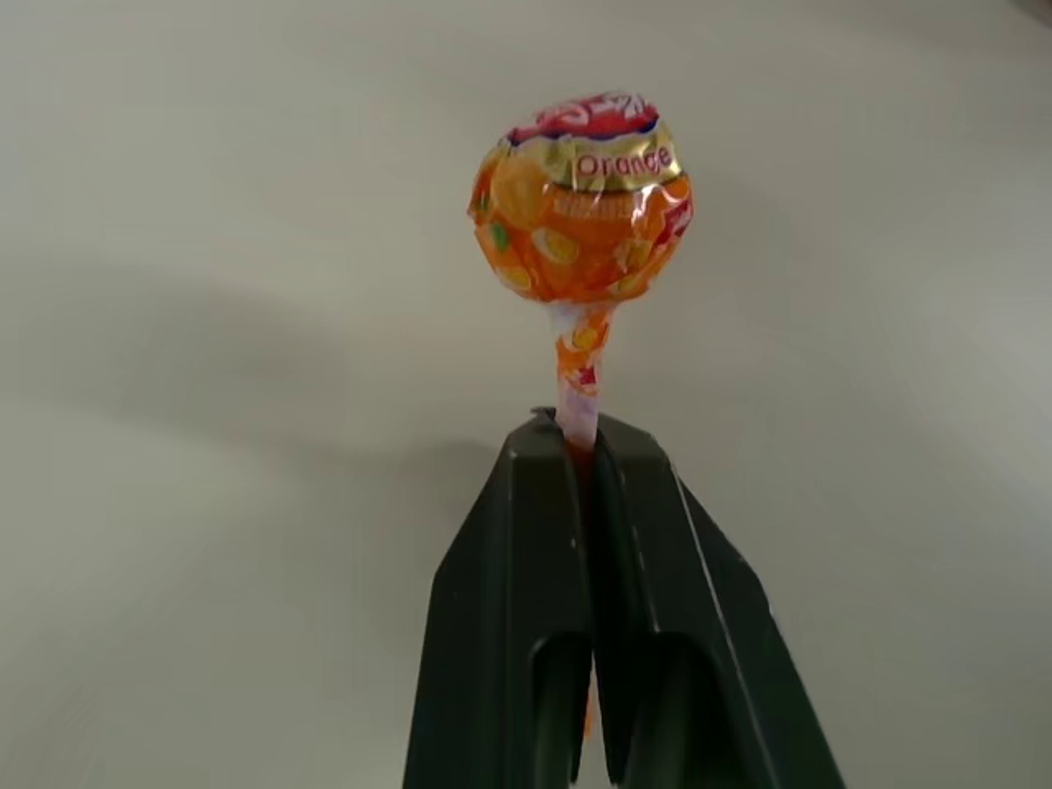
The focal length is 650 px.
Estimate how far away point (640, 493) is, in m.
0.071
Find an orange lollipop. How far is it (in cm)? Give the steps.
Pixel: (579, 198)
Edge pixels: (517, 293), (692, 206)
Size in pixels = √((692 − 517)² + (293 − 206)²) = 195 px
Real size ≈ 2.4 cm
Depth = focal length × real size ÷ size in pixels = 650 × 2.4 ÷ 195 = 8.0 cm
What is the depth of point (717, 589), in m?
0.063
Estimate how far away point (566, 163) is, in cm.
7.5
